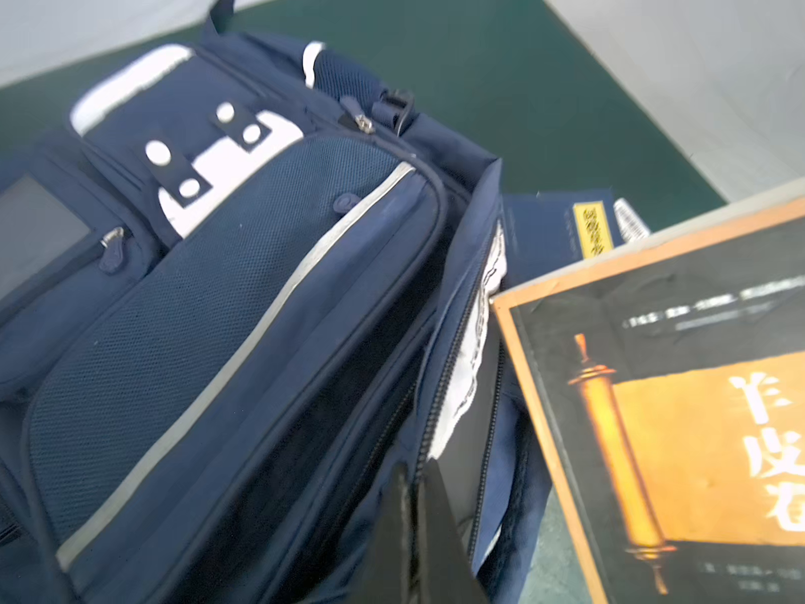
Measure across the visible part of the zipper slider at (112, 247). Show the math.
Real size ≈ 2.9 cm
Opposite edges: (110, 274), (114, 228)
Size in the image = sqrt((114 - 110)^2 + (274 - 228)^2) = 46 px
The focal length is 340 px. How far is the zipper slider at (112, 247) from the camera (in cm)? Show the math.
Distance from the camera = focal length * real size / size in the image = 340 * 2.9 / 46 = 21.4 cm
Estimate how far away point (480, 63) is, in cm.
41.6
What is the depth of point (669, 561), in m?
0.138
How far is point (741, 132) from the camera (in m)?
0.422
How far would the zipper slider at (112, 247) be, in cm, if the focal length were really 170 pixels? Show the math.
Distance from the camera = focal length * real size / size in the image = 170 * 2.9 / 46 = 10.7 cm
